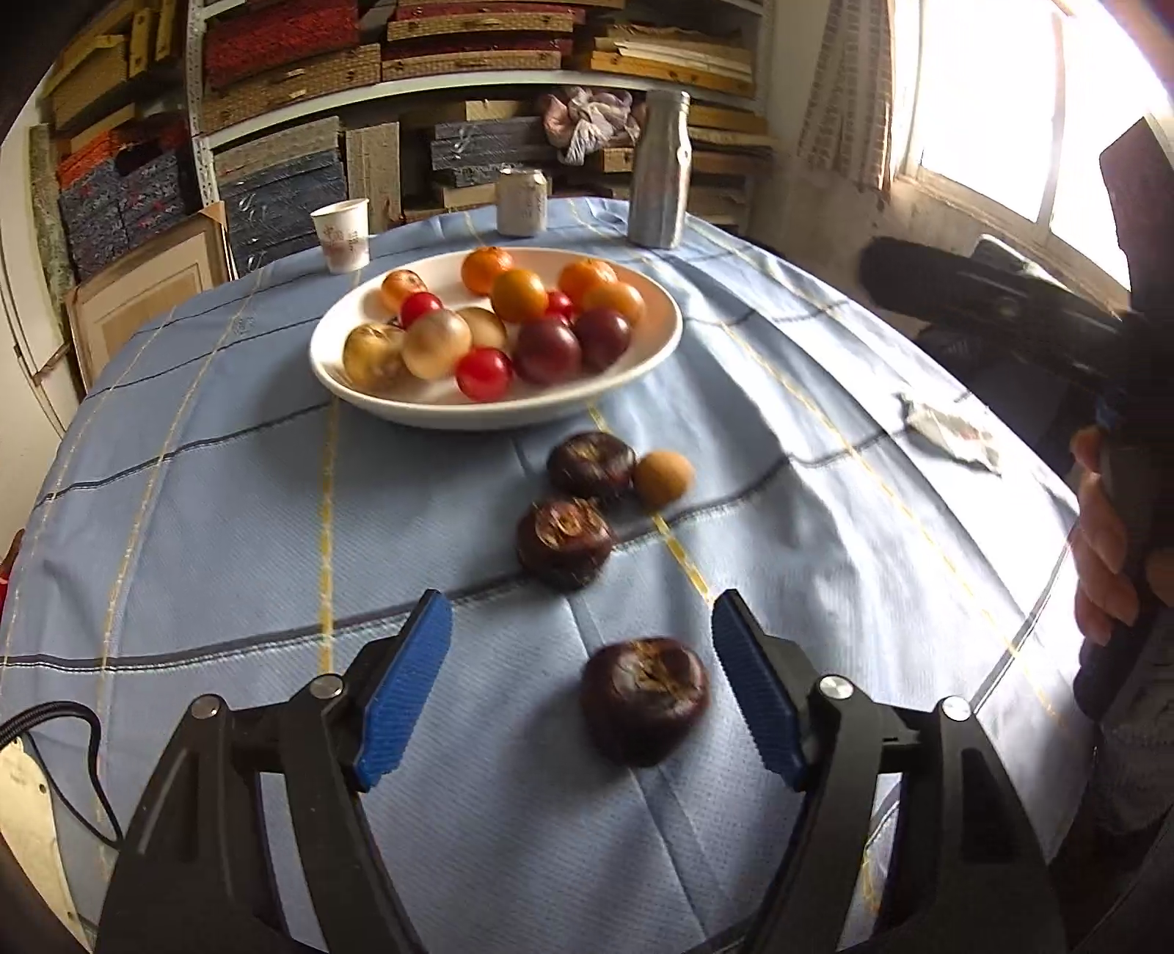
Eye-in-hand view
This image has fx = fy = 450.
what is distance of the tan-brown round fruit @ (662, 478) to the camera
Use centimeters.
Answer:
20.3 centimeters
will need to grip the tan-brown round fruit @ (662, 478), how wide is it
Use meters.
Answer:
0.029 meters
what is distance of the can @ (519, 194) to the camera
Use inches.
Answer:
18.4 inches
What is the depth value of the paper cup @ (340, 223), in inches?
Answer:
15.7 inches
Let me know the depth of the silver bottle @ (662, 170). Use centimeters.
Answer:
43.1 centimeters
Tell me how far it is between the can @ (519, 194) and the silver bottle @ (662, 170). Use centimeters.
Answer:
17.4 centimeters
